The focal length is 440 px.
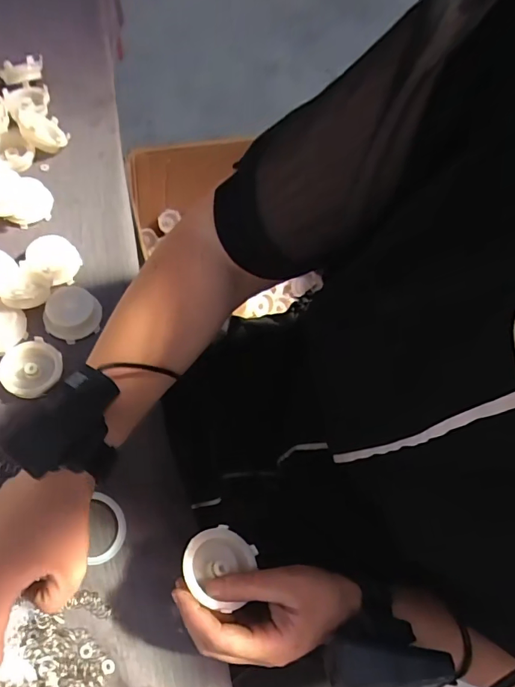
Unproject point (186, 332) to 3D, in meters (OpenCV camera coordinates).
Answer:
(-0.053, -0.003, 0.307)

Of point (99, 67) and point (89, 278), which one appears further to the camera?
point (99, 67)

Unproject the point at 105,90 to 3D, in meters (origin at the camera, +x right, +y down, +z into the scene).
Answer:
(-0.202, -0.302, 0.600)

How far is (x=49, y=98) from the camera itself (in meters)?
0.548

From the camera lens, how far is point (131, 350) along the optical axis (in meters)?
0.292

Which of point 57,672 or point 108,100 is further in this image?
point 108,100

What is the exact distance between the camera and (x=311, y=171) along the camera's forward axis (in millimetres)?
281

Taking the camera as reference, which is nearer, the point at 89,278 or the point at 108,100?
the point at 89,278

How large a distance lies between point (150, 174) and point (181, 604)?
97.2 cm

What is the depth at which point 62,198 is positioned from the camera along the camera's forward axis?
48.9 cm

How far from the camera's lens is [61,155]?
1.705ft

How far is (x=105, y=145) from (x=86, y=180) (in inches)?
2.25

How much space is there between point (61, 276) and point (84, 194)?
0.128 m

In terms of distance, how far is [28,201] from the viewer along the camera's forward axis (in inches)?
17.92

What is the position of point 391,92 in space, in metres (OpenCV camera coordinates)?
(0.054, -0.107, 0.250)

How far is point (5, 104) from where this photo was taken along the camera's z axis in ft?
1.747

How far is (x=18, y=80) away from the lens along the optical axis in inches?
21.89

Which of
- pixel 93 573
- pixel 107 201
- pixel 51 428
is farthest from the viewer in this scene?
pixel 107 201

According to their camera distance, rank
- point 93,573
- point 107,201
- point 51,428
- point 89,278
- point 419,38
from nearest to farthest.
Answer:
point 51,428, point 419,38, point 93,573, point 89,278, point 107,201

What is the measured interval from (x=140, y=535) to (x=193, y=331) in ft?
0.526

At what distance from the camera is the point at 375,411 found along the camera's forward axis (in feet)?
1.865

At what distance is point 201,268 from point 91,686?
297 mm

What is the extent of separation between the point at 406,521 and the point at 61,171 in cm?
58.0
